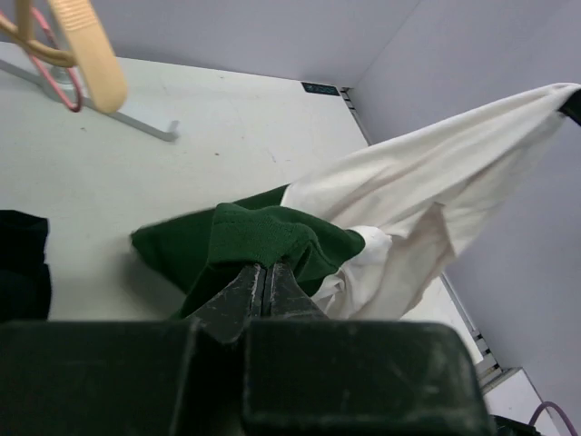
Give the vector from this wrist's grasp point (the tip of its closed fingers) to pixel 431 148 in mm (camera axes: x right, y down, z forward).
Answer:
(144, -85, 184)

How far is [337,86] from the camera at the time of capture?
92.5cm

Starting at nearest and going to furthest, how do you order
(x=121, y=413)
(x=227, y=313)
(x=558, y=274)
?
(x=121, y=413)
(x=227, y=313)
(x=558, y=274)

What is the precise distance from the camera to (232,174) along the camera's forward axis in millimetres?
617

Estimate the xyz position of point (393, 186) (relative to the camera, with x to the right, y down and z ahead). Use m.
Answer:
(0.104, -0.033, 0.337)

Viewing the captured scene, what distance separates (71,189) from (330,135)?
526 millimetres

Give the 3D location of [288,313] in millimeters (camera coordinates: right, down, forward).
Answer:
(1, 22, 83)

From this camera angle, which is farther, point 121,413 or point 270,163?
point 270,163

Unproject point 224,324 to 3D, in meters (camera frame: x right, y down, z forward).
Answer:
(-0.013, 0.022, 0.076)

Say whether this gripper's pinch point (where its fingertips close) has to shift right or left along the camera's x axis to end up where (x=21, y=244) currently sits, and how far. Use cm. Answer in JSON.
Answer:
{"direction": "left", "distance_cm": 24.6}

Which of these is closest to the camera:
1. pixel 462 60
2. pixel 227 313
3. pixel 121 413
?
pixel 121 413

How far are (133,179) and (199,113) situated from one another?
0.639 ft

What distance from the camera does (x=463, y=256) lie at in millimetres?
750

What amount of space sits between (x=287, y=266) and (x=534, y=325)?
724 millimetres

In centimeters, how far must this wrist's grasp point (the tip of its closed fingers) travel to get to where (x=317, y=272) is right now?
5.6

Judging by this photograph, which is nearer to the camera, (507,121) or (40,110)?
(507,121)

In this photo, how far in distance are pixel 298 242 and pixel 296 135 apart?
0.622m

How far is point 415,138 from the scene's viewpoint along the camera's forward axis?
0.335 m

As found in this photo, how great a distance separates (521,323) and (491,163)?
0.501m

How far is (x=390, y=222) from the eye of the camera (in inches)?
13.19

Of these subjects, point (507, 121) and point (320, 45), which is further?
point (320, 45)

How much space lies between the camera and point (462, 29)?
0.702 metres

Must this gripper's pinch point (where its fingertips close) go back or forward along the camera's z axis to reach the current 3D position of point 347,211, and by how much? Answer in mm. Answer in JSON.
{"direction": "forward", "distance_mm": 200}

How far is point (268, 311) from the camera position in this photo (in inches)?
3.46

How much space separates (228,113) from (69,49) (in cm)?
51.0

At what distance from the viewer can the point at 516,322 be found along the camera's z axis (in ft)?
2.226

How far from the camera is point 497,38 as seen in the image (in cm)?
65.3
